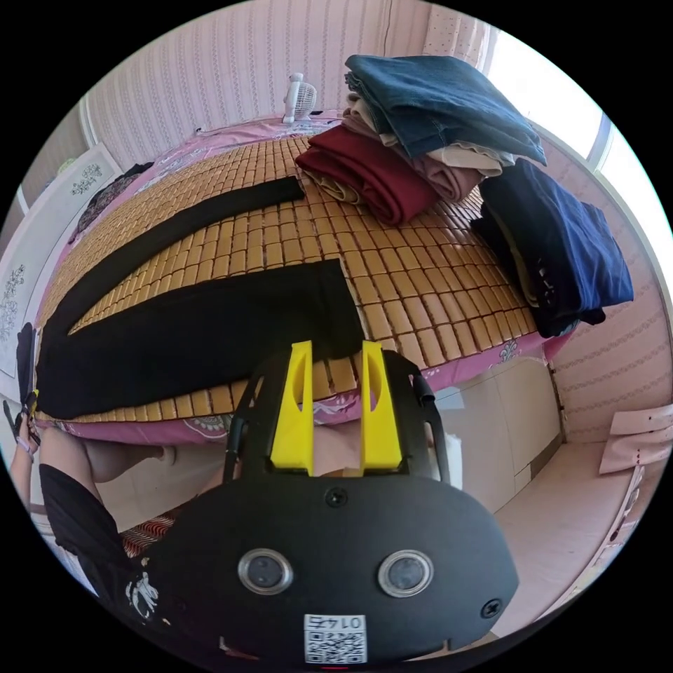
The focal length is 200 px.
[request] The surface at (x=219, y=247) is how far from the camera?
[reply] Estimated at 10.2 in.
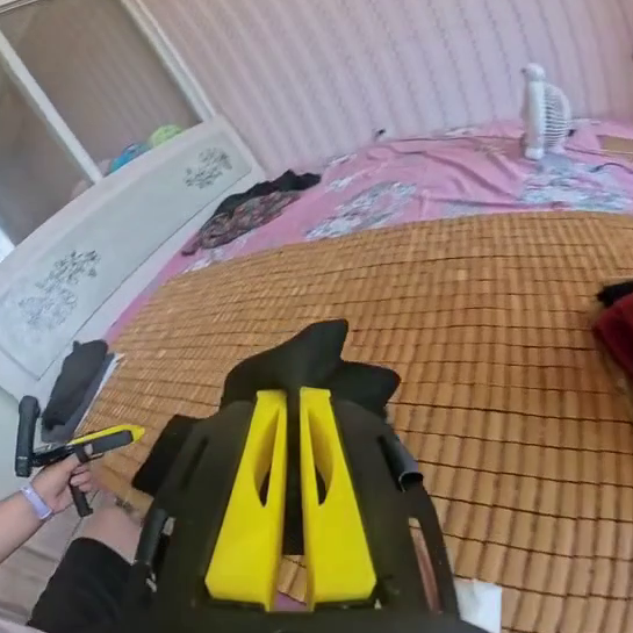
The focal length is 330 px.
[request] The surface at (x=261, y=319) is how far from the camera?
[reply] Estimated at 32.9 in.
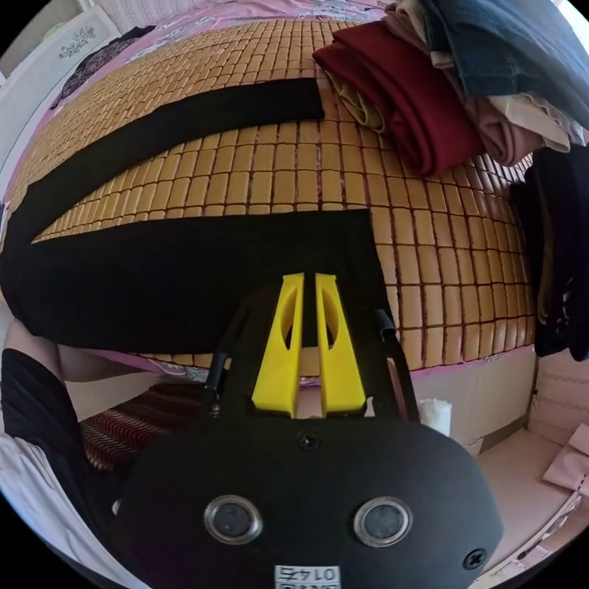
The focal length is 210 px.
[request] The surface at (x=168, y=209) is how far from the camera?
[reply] Estimated at 8.8 in.
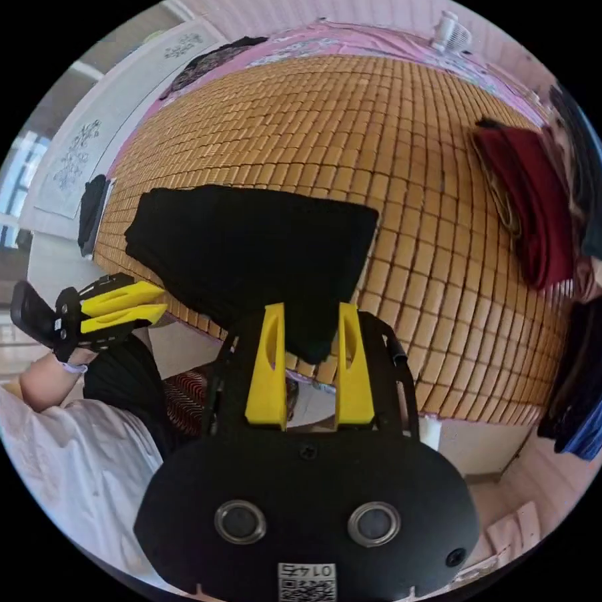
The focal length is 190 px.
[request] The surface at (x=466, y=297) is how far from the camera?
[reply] Estimated at 7.4 in.
